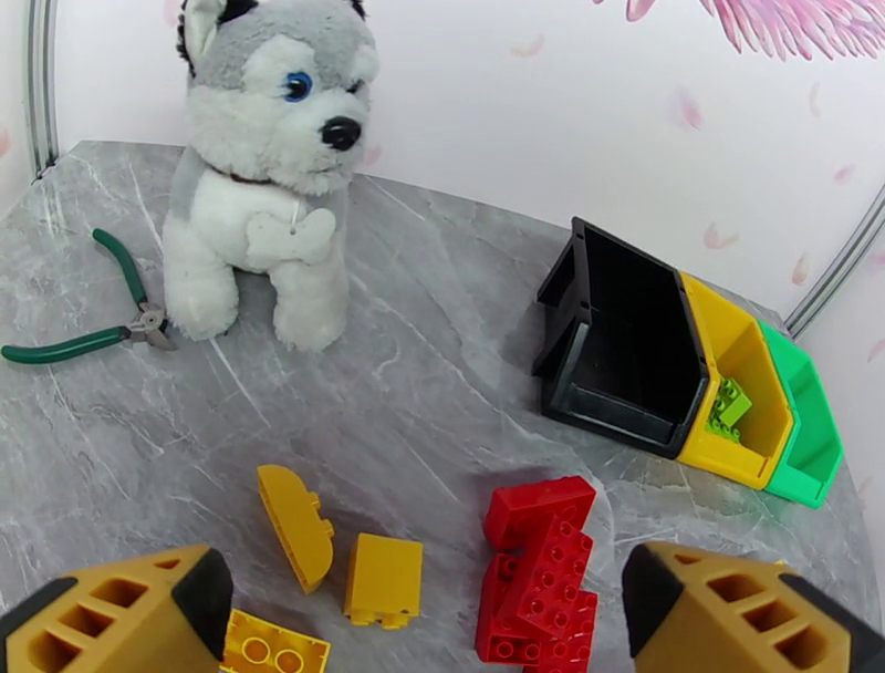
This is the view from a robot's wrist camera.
After a horizontal flip (left swapped with right), which half of the image would the black open-top plastic bin seen at (618, 365) be in, left or right? Answer: left
With columns numbered from the left edge, is the column shift that would bring the black open-top plastic bin seen at (618, 365) to the centre negative or positive? Answer: negative
